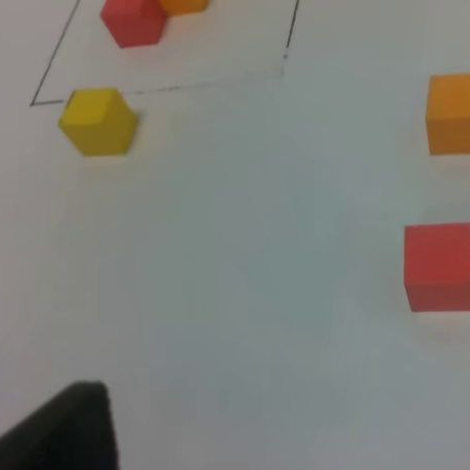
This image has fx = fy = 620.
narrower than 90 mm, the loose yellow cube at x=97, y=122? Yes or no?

Yes

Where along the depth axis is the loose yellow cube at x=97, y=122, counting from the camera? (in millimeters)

492

